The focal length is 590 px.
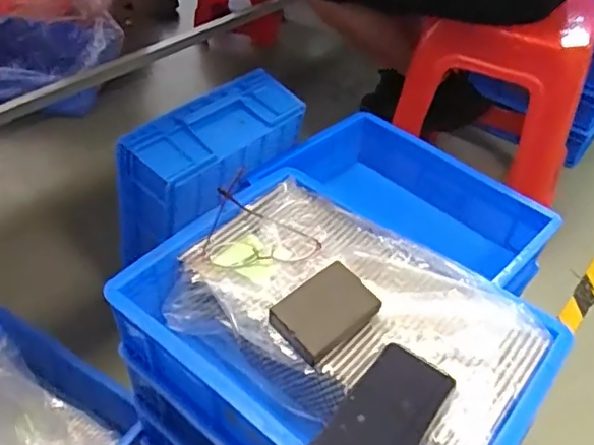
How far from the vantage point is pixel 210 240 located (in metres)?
0.691

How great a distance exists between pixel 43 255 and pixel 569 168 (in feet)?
4.175

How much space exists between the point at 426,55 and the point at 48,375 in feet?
2.780

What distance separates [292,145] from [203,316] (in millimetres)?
405

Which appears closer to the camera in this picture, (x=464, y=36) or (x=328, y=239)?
(x=328, y=239)

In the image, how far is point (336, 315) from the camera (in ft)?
2.013

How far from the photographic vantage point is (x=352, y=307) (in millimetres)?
618

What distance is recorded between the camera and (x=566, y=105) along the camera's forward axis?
3.461 ft

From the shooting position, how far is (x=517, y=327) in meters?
0.610

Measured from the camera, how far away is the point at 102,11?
5.602ft

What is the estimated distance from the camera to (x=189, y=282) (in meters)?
0.654

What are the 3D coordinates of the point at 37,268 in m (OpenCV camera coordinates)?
(-0.547, 0.097, 1.242)

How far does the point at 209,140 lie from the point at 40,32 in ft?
3.093

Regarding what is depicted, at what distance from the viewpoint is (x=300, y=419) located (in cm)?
61.5

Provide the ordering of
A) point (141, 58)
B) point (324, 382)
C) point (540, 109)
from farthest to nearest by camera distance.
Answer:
point (141, 58)
point (540, 109)
point (324, 382)

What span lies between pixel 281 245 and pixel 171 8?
1.759 m

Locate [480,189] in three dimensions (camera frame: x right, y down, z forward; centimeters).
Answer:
(30.9, -5.6, 98.9)

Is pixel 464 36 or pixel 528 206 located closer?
pixel 528 206

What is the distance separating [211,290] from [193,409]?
0.422 ft

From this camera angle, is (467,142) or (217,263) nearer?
(217,263)

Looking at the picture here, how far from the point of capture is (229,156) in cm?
87.3

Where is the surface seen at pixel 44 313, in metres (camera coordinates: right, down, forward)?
(-0.523, 0.189, 1.222)

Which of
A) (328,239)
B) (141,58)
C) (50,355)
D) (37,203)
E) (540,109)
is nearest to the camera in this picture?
(328,239)
